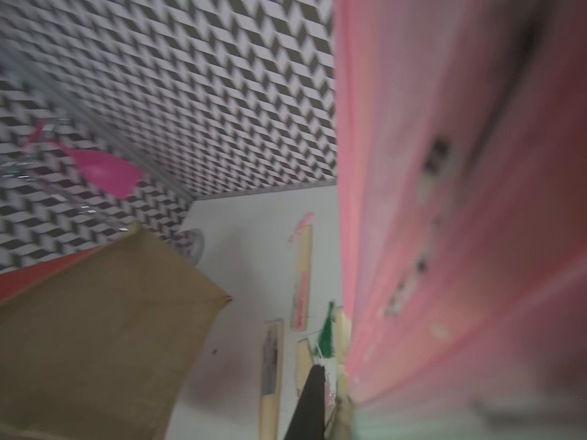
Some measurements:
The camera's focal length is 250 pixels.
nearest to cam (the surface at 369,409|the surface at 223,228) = The surface at 369,409.
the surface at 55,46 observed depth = 51 cm.
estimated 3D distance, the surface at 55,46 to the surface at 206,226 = 42 cm.
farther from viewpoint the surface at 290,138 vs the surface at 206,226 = The surface at 206,226.
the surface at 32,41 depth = 52 cm.
